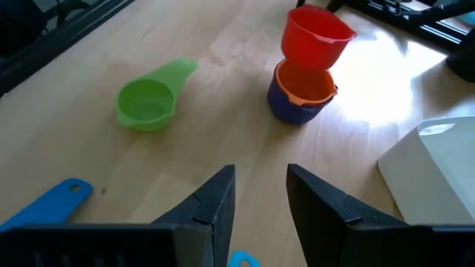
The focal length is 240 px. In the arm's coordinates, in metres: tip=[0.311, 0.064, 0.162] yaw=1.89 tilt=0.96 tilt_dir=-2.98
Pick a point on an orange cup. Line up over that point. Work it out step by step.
Orange cup: pixel (306, 84)
Where the gripper would land: (215, 242)
Gap right in the picture ≈ 0.101 m
Gap up in the picture ≈ 0.187 m
Picture right, in the arm's axes = (cos(yaw), sin(yaw)) = (cos(1.89), sin(1.89)) = (-0.314, 0.949)
Picture up, in the arm's axes = (-sin(yaw), cos(yaw)) = (-0.949, -0.314)
Move = gap right · picture right + gap up · picture up = 0.101 · (-0.314, 0.949) + 0.187 · (-0.949, -0.314) = (-0.209, 0.037) m
New position = tip + move = (0.311, 0.064) + (-0.209, 0.037) = (0.102, 0.101) m
Length of the move = √((-0.209)² + 0.037²) = 0.212 m
Lined up before the move (within 0.02 m)? 0.212 ≥ 0.02, so no
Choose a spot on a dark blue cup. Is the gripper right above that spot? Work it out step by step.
Dark blue cup: pixel (286, 107)
Where the gripper would land: (215, 242)
Gap right in the picture ≈ 0.078 m
Gap up in the picture ≈ 0.160 m
Picture right, in the arm's axes = (cos(yaw), sin(yaw)) = (cos(1.89), sin(1.89)) = (-0.314, 0.949)
Picture up, in the arm's axes = (-sin(yaw), cos(yaw)) = (-0.949, -0.314)
Move = gap right · picture right + gap up · picture up = 0.078 · (-0.314, 0.949) + 0.160 · (-0.949, -0.314) = (-0.176, 0.024) m
New position = tip + move = (0.311, 0.064) + (-0.176, 0.024) = (0.135, 0.088) m
Length of the move = √((-0.176)² + 0.024²) = 0.178 m
Lined up (within 0.02 m)? 0.178 ≥ 0.02, so no
